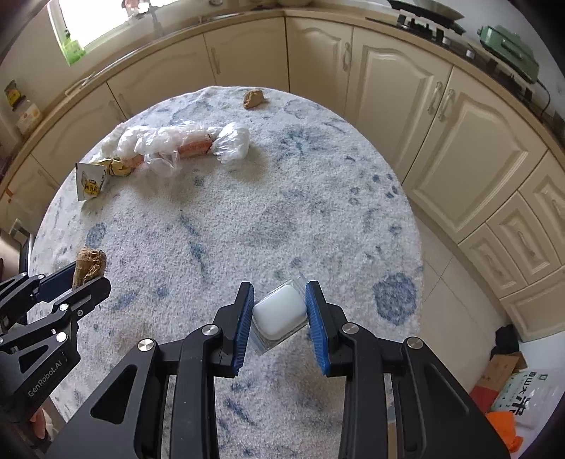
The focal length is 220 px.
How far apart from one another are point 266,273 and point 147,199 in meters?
0.15

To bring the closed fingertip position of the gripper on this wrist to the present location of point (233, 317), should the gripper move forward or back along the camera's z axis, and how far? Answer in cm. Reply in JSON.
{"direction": "back", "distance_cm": 4.3}

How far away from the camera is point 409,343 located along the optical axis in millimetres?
63

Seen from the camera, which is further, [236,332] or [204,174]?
[204,174]

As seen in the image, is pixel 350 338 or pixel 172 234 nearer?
pixel 350 338

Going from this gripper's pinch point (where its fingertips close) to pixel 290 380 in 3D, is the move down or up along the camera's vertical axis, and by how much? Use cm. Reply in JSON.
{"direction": "down", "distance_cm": 6.0}

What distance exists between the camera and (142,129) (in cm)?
19.3

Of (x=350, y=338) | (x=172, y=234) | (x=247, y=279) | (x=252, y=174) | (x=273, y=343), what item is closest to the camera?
(x=350, y=338)

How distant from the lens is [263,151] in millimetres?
212

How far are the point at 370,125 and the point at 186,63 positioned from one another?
0.82 metres

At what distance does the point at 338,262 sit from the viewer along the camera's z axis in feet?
0.50

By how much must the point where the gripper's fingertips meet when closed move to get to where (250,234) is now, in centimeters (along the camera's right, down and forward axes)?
(-2.2, -3.4, 4.0)

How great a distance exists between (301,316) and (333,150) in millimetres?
165

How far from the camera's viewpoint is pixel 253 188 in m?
0.19

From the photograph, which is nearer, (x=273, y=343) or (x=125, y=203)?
(x=273, y=343)

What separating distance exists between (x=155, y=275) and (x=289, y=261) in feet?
0.36

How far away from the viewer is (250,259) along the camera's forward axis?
160 millimetres

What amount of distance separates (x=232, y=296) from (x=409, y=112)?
0.85m

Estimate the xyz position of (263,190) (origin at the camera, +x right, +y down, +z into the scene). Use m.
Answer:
(-0.012, -0.036, 0.189)

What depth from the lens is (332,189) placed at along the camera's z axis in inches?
7.21

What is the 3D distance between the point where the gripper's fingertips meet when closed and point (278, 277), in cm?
2.3

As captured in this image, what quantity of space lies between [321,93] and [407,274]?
105.2 centimetres

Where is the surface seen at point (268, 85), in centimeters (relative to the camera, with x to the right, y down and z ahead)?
(-4.6, -75.9, 94.7)

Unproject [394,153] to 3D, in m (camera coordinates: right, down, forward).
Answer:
(0.507, -0.339, 0.803)

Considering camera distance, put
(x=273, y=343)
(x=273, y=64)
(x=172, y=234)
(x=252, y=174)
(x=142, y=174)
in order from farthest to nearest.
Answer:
(x=273, y=64)
(x=142, y=174)
(x=252, y=174)
(x=172, y=234)
(x=273, y=343)

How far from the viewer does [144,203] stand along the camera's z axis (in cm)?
19.6

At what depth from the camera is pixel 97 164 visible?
0.20m
